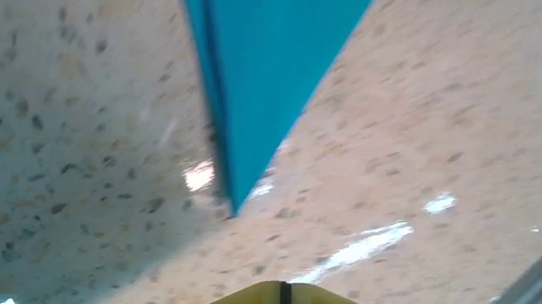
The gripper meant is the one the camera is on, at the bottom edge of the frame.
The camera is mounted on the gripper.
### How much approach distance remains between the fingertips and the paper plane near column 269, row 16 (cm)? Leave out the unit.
3.9

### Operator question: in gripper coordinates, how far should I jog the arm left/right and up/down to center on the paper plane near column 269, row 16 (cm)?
0.5 left, 5.4 up

